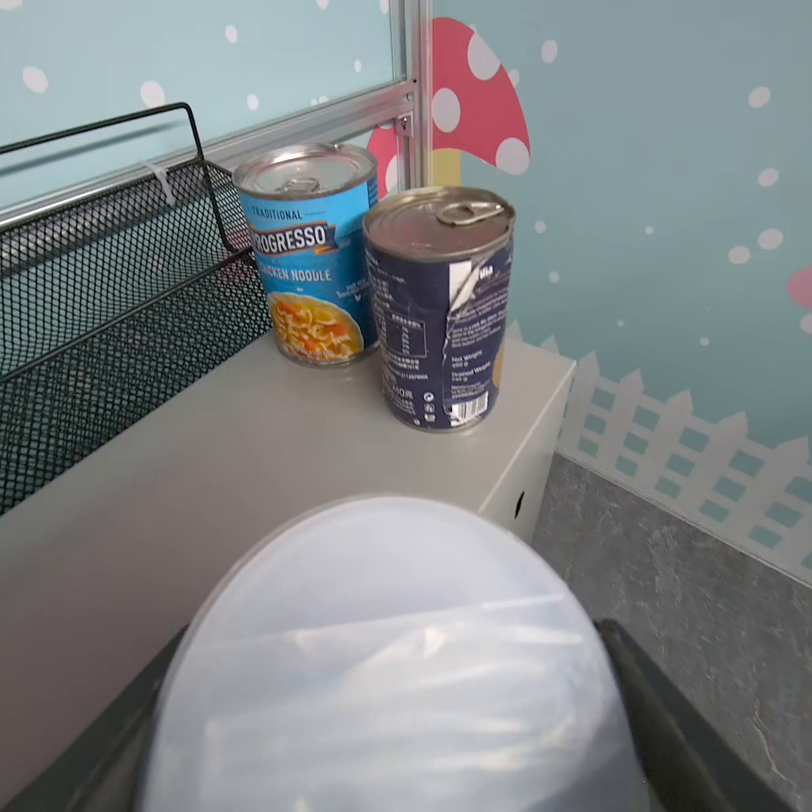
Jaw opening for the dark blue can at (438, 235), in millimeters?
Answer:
66
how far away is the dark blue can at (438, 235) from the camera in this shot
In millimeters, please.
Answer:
212
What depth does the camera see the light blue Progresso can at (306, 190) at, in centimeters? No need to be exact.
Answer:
25
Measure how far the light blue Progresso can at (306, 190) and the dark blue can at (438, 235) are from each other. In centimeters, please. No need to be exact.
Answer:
9
